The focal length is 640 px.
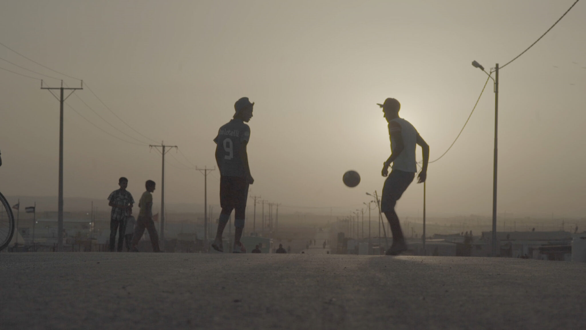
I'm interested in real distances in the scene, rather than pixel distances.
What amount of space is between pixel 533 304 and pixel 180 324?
6.22ft

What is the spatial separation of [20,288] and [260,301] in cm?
158

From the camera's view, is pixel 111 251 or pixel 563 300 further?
pixel 111 251

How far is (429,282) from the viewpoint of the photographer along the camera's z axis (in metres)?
4.29

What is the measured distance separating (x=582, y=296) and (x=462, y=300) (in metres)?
0.83

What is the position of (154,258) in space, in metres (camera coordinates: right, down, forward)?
(-1.51, 1.02, 6.94)

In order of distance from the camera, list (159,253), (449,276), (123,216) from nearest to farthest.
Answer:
1. (449,276)
2. (159,253)
3. (123,216)

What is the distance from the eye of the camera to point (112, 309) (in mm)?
3049

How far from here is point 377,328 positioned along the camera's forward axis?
2674mm

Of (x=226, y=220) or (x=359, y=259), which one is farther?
(x=226, y=220)

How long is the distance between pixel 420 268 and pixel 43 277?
9.94 feet

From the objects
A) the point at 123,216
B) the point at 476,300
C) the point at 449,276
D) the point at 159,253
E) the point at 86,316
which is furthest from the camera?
the point at 123,216

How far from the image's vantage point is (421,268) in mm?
5492

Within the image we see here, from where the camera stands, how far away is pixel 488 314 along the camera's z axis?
3086 millimetres

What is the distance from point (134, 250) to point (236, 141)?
582 centimetres

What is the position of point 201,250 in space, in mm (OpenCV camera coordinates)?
(-10608, 9911, 73812)

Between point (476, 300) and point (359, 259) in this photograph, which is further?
point (359, 259)

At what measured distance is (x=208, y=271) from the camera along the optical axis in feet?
15.9

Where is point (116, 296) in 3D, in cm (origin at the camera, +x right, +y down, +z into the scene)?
(-97, 72, 347)

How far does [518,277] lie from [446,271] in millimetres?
605

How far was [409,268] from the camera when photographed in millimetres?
5453

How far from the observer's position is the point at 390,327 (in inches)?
106

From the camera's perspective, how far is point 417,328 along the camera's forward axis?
2705 millimetres
